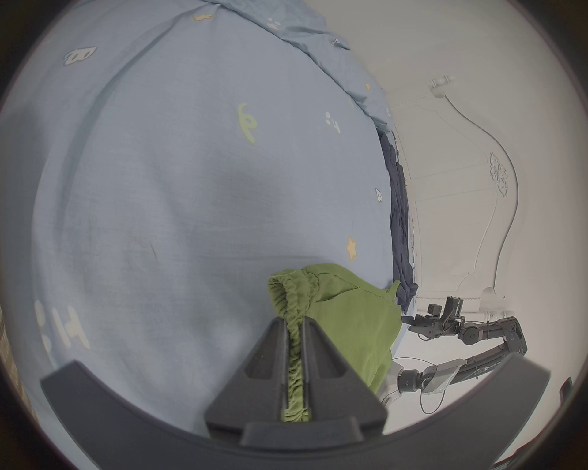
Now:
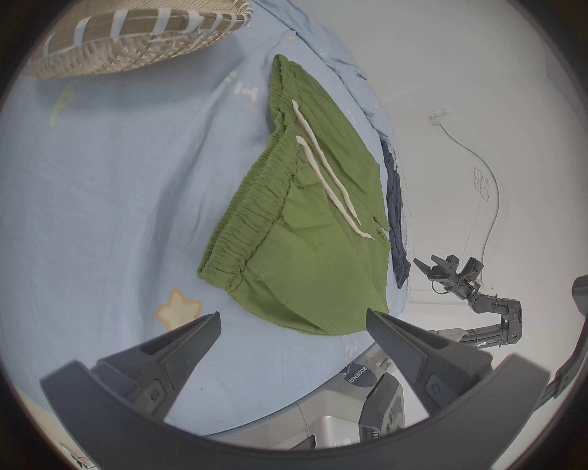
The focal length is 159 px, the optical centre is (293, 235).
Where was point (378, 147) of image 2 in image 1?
[376, 144]
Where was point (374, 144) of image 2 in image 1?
[371, 146]
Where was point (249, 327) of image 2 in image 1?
out of view
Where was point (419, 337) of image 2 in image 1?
on the gripper
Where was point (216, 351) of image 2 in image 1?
out of view
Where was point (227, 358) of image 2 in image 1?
out of view
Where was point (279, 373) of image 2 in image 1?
out of view
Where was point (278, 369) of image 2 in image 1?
out of view
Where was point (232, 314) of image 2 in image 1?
out of view
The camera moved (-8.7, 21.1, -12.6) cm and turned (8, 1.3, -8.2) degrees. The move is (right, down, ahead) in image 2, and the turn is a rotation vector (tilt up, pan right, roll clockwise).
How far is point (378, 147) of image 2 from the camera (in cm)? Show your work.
Same point in image 1: (376, 144)
Lens distortion: too large to triangulate
Estimated depth ≈ 62.7 cm
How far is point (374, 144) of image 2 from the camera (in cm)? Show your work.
Same point in image 1: (371, 146)
Lens distortion: too large to triangulate
Estimated depth ≈ 57.1 cm
